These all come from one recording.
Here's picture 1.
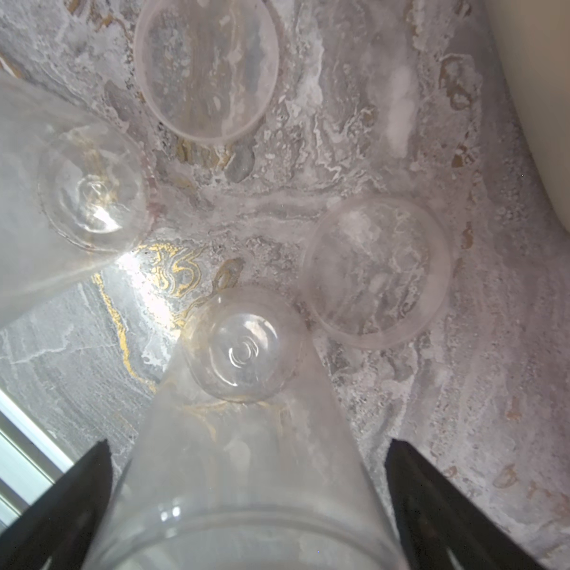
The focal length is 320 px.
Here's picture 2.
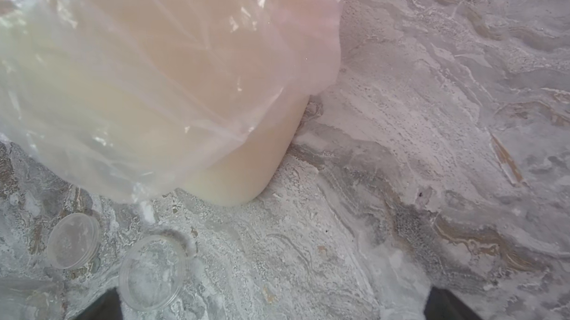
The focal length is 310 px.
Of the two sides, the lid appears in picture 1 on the right.
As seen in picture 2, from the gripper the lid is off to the left.
